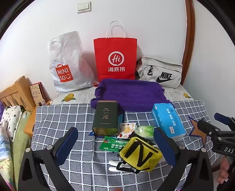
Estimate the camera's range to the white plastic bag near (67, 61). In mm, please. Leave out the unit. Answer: 349
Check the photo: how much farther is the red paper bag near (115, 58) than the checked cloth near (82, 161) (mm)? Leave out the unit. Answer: 229
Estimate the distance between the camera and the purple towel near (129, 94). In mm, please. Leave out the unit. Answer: 465
